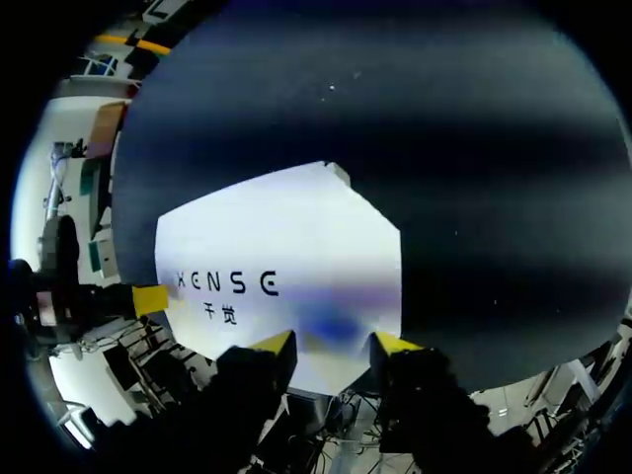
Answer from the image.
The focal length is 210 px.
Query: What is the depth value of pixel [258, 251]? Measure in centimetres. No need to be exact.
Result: The camera is 12 cm from pixel [258, 251].
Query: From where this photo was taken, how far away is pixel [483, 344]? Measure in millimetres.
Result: It's roughly 124 mm from the lens.
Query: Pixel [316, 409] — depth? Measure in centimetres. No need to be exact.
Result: About 79 cm from the camera.
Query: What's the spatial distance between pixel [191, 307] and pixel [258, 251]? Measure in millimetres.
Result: Somewhere around 99 mm.
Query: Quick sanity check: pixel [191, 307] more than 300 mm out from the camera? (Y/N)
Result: N
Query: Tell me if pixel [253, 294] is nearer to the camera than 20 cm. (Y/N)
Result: Y
